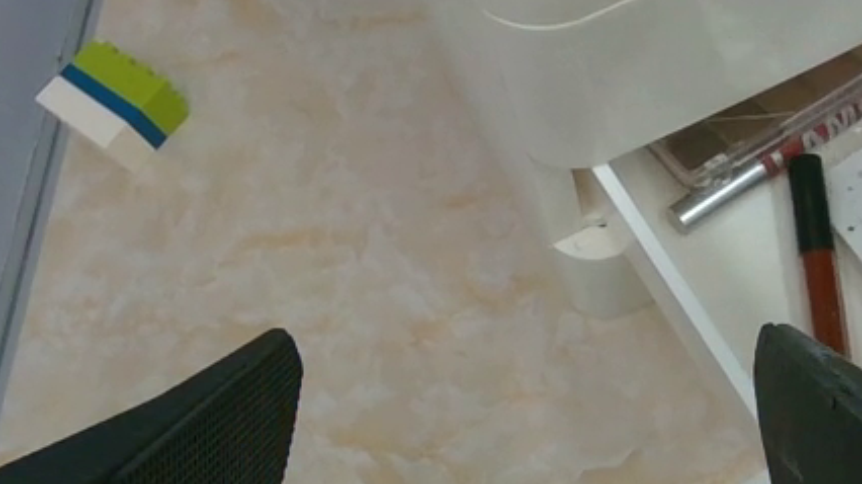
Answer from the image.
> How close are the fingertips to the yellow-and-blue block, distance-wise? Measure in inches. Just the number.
16.4
